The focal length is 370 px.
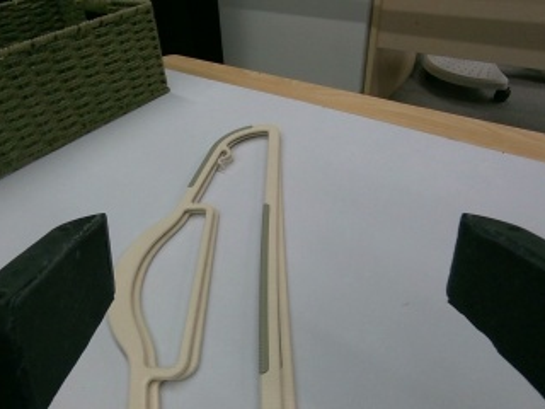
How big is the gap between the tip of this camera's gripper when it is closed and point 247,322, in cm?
15.2

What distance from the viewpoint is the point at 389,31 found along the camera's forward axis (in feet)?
4.573

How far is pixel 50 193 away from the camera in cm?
36.3

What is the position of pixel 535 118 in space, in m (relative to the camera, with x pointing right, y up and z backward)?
(1.061, 0.348, -1.566)

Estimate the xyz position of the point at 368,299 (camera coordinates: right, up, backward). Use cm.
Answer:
(6.5, -6.4, -25.6)

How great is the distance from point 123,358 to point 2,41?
1.891ft

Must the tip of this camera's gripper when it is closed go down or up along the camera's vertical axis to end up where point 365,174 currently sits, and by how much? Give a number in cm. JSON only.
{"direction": "up", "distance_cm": 3.5}

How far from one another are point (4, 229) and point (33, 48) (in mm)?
193

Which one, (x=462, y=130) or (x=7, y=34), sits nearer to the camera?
(x=462, y=130)

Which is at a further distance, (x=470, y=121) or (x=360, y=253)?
(x=470, y=121)

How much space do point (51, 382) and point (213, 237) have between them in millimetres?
244

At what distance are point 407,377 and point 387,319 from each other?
0.037m

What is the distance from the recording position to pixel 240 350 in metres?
0.231

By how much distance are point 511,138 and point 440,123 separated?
76 millimetres

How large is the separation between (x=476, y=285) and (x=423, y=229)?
9.00 inches

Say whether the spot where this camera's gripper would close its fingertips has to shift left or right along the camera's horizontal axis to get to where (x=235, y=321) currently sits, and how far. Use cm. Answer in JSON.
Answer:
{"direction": "left", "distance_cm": 2.5}

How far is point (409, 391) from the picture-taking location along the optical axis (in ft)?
0.688

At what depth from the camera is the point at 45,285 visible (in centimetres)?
6.1

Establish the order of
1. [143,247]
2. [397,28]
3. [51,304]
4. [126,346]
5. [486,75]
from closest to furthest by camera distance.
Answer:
1. [51,304]
2. [126,346]
3. [143,247]
4. [397,28]
5. [486,75]

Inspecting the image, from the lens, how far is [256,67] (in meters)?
1.751

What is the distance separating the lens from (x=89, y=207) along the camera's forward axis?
0.343 m

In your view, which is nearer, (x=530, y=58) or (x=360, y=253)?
(x=360, y=253)

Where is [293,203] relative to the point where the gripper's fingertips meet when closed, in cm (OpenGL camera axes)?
(1.8, 0.7, -22.1)

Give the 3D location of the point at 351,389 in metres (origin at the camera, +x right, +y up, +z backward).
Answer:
(0.044, -0.104, -0.211)

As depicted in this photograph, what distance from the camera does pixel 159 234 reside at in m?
0.307

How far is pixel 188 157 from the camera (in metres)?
0.398

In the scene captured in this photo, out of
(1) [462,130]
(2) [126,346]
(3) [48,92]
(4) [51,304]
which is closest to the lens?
(4) [51,304]
